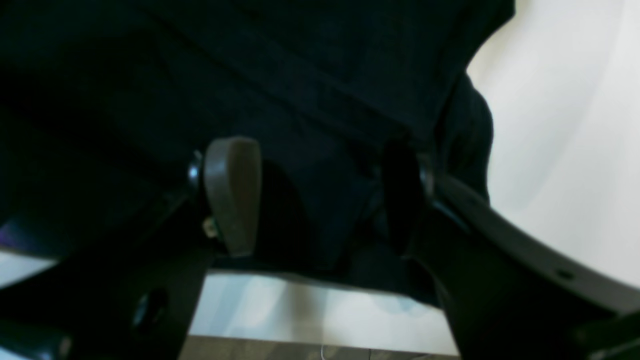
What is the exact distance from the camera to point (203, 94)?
13.4 cm

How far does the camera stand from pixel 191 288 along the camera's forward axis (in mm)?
80

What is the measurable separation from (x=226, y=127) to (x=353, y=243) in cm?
8.9

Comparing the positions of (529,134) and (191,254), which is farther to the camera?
(529,134)

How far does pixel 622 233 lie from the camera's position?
19.8 cm

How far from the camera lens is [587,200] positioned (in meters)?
0.188

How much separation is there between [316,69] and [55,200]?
0.449 feet

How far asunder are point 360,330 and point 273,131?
127mm

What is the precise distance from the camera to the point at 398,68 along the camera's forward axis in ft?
0.438

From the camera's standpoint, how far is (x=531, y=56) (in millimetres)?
166

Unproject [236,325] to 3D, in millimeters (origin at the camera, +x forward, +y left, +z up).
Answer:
(148, 46, -79)

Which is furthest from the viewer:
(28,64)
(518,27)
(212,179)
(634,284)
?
(634,284)

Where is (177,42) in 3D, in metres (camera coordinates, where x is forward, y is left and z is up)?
(0.129, 0.068, 0.065)

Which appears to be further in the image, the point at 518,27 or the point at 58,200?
the point at 518,27

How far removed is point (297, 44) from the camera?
138mm

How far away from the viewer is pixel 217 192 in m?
0.080

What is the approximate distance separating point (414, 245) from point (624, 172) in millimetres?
215

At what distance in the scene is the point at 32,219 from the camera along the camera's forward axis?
0.403ft

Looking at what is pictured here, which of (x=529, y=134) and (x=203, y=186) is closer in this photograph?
(x=203, y=186)

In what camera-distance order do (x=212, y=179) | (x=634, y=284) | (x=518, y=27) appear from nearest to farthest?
(x=212, y=179), (x=518, y=27), (x=634, y=284)

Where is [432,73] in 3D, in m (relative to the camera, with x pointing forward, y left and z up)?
(0.137, -0.056, 0.054)

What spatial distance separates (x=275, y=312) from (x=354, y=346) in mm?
54

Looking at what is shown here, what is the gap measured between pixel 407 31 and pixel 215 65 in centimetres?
9.9
